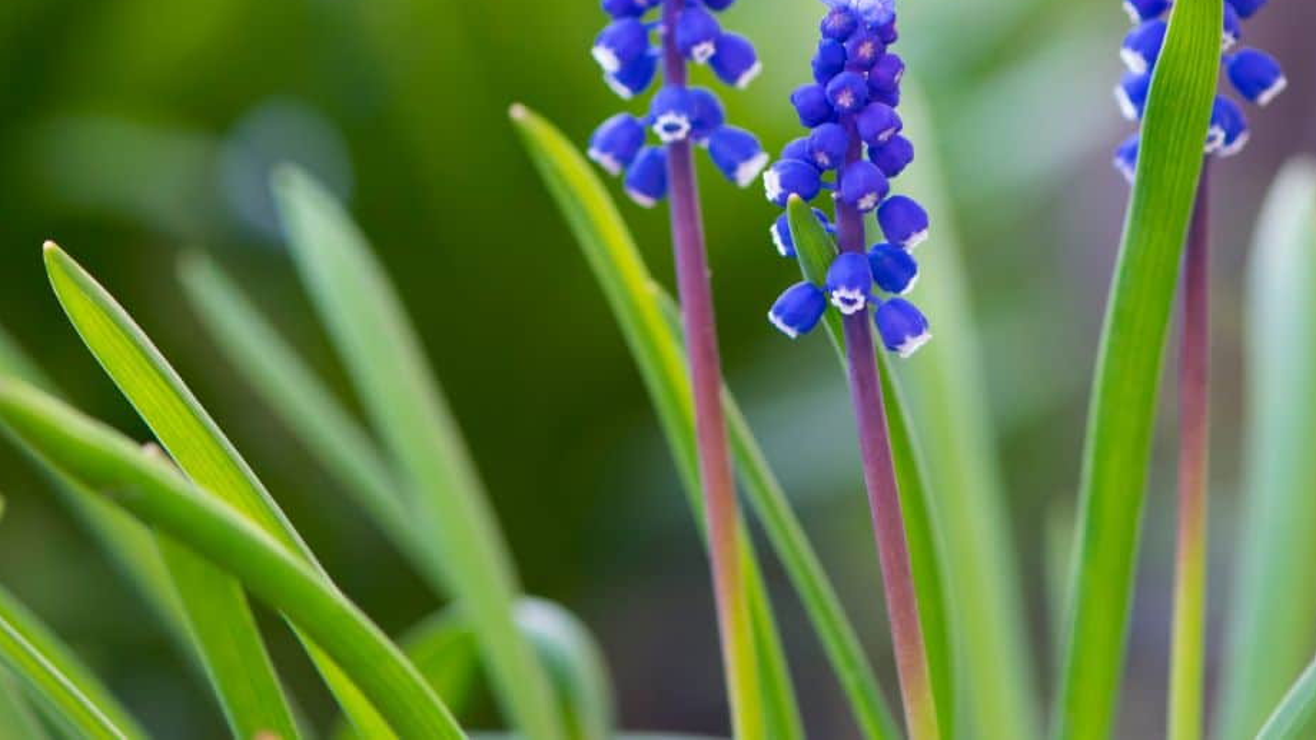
Give me the range from the camera to the grape hyacinth flower seen at (x=671, y=140). Use inches. Roughly is fine. 10 in.
the purple flower stem seen at (x=708, y=382) or the green leaf seen at (x=1285, y=441) nearer to camera The purple flower stem.
Which has more distance from the camera: point (x=185, y=517) or point (x=1305, y=427)? Point (x=1305, y=427).
Estimate the distance between the camera and point (x=1305, y=504). Use inches. Roughly is fine. 13 in.
Estimate the camera's range to point (x=1288, y=577). Use inches. Roughly is fine. 13 in.
